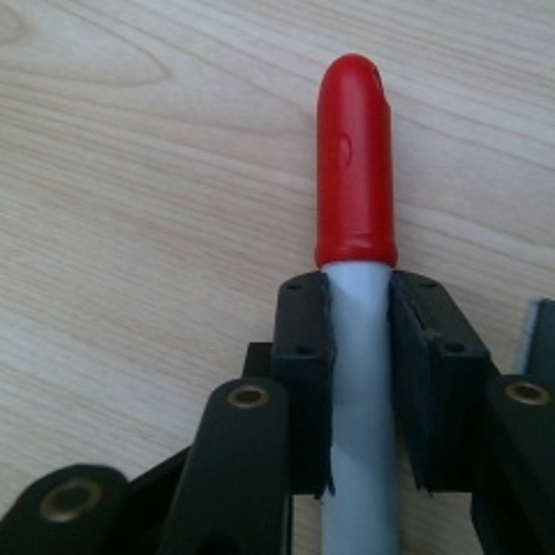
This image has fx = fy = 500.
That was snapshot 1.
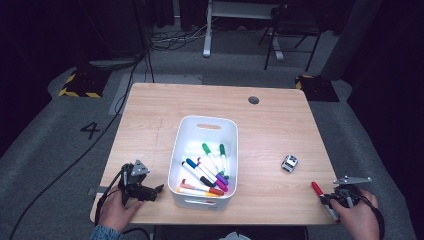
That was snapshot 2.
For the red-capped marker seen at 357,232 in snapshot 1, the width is 13 millimetres.
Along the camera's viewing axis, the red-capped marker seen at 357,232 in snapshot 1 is 89 millimetres out.
